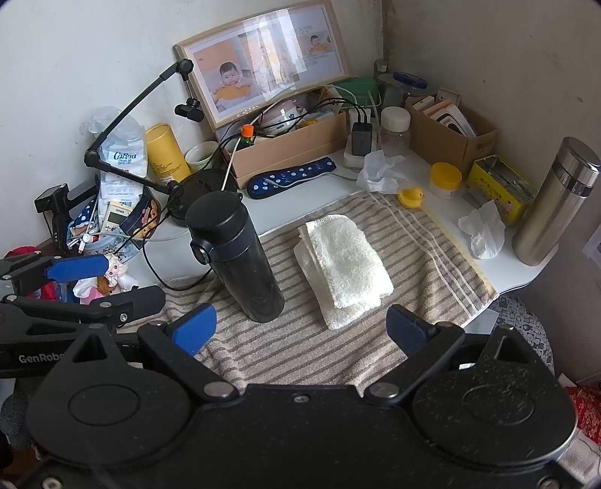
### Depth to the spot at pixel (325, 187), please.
Estimated at 0.558 meters.

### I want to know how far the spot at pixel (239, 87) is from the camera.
Roughly 0.550 meters.

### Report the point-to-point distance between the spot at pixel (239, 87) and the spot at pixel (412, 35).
Looks like 0.459 meters.

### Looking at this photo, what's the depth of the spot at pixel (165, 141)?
Estimated at 0.522 meters.

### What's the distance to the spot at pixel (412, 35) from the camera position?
About 0.523 meters.

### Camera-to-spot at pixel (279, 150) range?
Estimated at 0.557 meters.

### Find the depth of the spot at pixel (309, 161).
It's 0.611 meters away.

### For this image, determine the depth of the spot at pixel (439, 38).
That's 0.462 meters.

